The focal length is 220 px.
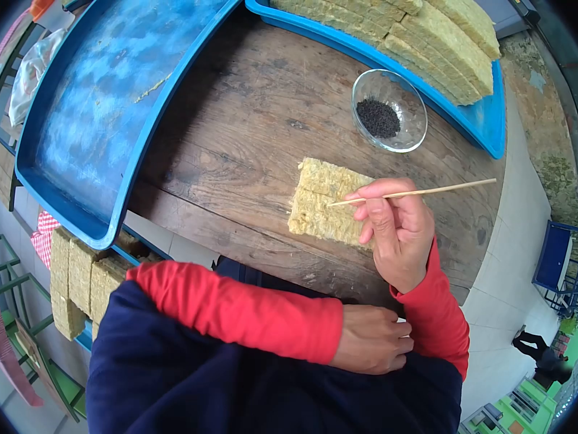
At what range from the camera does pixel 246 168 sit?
0.220 metres

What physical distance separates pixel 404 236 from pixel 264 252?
0.140 metres

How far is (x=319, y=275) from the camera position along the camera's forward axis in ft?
0.790

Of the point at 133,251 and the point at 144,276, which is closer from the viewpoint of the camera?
the point at 144,276

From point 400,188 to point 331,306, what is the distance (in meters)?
0.122

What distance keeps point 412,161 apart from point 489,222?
0.211m

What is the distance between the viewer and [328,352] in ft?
0.545

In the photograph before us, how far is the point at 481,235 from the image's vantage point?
265mm

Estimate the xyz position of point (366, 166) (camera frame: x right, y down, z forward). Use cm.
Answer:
(8.8, -5.7, 23.5)

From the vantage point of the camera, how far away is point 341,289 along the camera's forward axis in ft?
0.805

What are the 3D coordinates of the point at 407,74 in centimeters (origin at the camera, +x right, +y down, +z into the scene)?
(13.1, -15.6, 18.0)

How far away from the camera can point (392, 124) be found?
0.220 m

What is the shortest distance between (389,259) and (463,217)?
0.664ft

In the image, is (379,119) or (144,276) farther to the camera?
(379,119)

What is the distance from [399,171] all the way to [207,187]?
220 millimetres

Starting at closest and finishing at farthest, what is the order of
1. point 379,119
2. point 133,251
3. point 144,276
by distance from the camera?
point 144,276 → point 379,119 → point 133,251

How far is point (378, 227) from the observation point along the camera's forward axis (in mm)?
170

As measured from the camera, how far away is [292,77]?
0.216 m

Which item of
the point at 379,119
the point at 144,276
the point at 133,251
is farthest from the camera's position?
the point at 133,251

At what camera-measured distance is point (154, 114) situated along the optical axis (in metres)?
0.156

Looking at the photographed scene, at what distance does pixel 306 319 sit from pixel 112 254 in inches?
16.87

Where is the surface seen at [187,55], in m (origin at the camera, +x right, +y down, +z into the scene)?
(-0.094, -0.152, 0.151)
